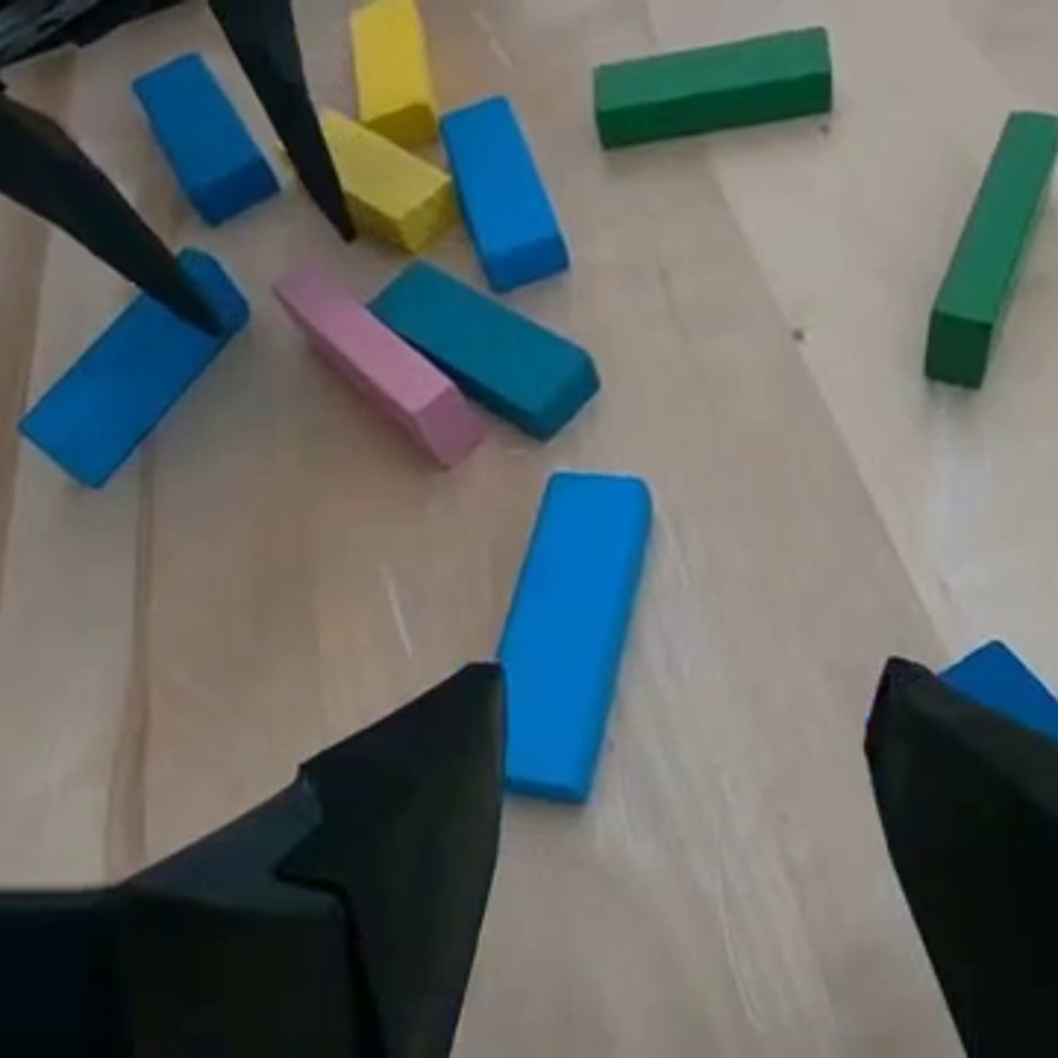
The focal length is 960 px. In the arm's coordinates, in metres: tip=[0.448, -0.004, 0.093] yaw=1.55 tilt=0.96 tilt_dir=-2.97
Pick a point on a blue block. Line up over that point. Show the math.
Blue block: at (145, 357)
Spot straight below the gripper: (786, 890)
Error right in the image ~ -0.169 m
Error up in the image ~ 0.152 m
Image right, in the arm's axes = (cos(yaw), sin(yaw)) = (cos(1.55), sin(1.55)) = (0.021, 1.000)
Image up, in the arm's axes = (-sin(yaw), cos(yaw)) = (-1.000, 0.021)
Move = error right * image right + error up * image up = -0.169 * (0.021, 1.000) + 0.152 * (-1.000, 0.021) = (-0.156, -0.166) m
Goal = tip + move = (0.448, -0.004) + (-0.156, -0.166) = (0.292, -0.170) m
Distance to move = sqrt((-0.156)**2 + (-0.166)**2) = 0.228 m
Lined up before moving (within 0.02 m)? 0.228 >= 0.02, so no
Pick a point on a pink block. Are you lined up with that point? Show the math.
Pink block: at (401, 380)
Spot straight below the gripper: (786, 890)
Error right in the image ~ -0.084 m
Error up in the image ~ 0.123 m
Image right, in the arm's axes = (cos(yaw), sin(yaw)) = (cos(1.55), sin(1.55)) = (0.021, 1.000)
Image up, in the arm's axes = (-sin(yaw), cos(yaw)) = (-1.000, 0.021)
Move = error right * image right + error up * image up = -0.084 * (0.021, 1.000) + 0.123 * (-1.000, 0.021) = (-0.125, -0.081) m
Goal = tip + move = (0.448, -0.004) + (-0.125, -0.081) = (0.323, -0.085) m
Distance to move = sqrt((-0.125)**2 + (-0.081)**2) = 0.149 m
Lined up (within 0.02 m)? 0.149 >= 0.02, so no
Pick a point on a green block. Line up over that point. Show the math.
Green block: at (745, 83)
Spot straight below the gripper: (786, 890)
Error right in the image ~ 0.012 m (measured in the arm's xy plane; from this camera angle, the point appears left of the landing spot)
Error up in the image ~ 0.235 m
Image right, in the arm's axes = (cos(yaw), sin(yaw)) = (cos(1.55), sin(1.55)) = (0.021, 1.000)
Image up, in the arm's axes = (-sin(yaw), cos(yaw)) = (-1.000, 0.021)
Move = error right * image right + error up * image up = 0.012 * (0.021, 1.000) + 0.235 * (-1.000, 0.021) = (-0.235, 0.017) m
Goal = tip + move = (0.448, -0.004) + (-0.235, 0.017) = (0.213, 0.013) m
Distance to move = sqrt((-0.235)**2 + 0.017**2) = 0.236 m
Lined up before moving (within 0.02 m)? 0.236 >= 0.02, so no
